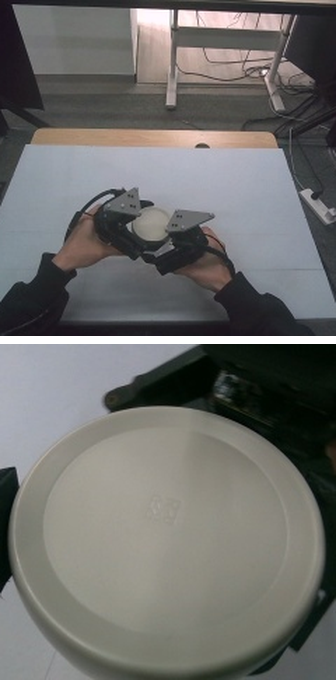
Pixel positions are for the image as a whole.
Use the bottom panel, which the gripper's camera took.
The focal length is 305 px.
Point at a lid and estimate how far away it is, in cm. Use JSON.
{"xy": [166, 533], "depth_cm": 7.6}
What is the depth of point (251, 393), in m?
0.115
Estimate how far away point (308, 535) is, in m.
0.074
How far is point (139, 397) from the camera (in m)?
0.141
